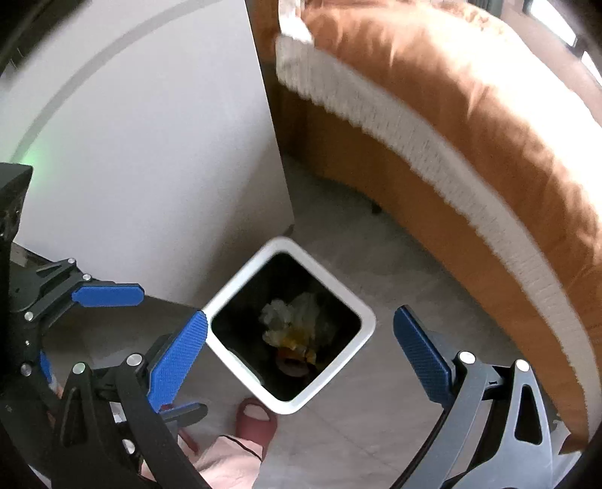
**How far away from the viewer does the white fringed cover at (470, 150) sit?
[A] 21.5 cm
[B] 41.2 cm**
[A] 21.5 cm

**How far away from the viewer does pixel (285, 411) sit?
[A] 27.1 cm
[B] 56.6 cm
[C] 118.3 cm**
[A] 27.1 cm

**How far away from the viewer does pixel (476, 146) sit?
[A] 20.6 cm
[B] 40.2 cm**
[A] 20.6 cm

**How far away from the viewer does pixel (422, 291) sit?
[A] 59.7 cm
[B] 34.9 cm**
[A] 59.7 cm

